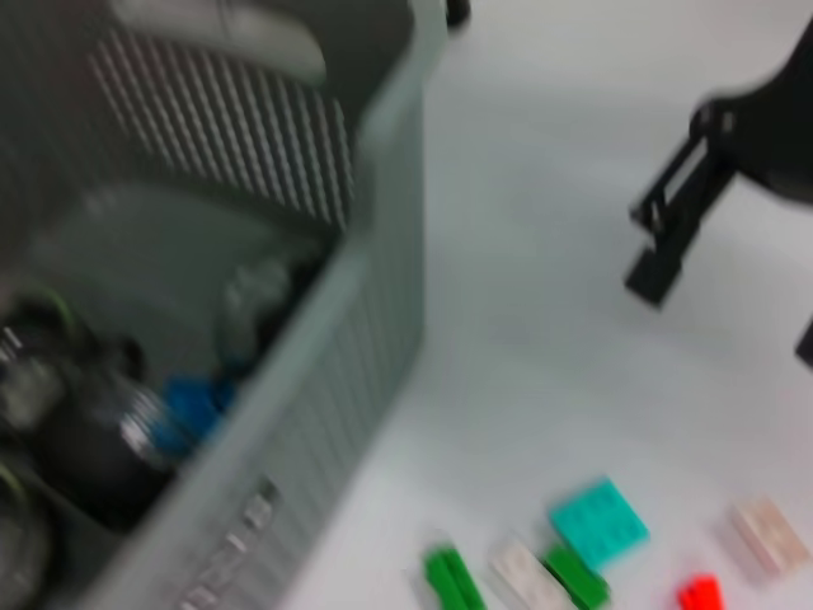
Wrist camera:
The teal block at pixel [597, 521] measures 0.031 meters across.
